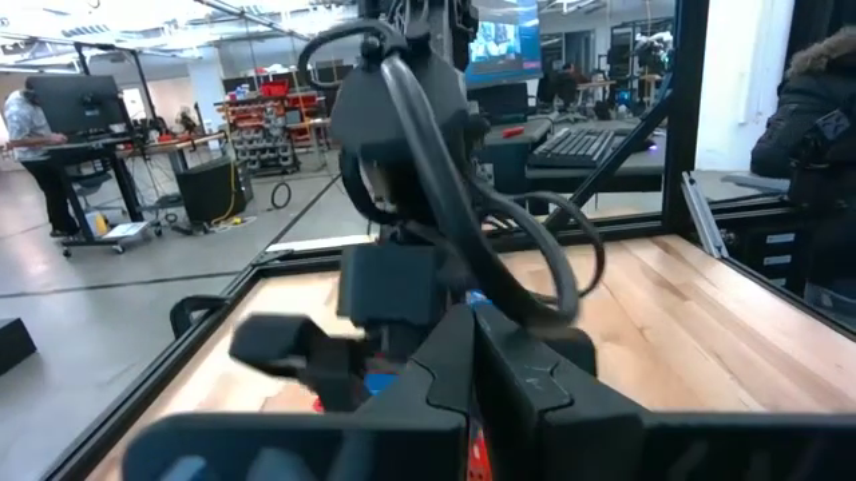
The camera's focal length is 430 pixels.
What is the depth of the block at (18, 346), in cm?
217.8
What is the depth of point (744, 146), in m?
3.490
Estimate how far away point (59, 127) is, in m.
3.278
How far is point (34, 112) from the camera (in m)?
3.252
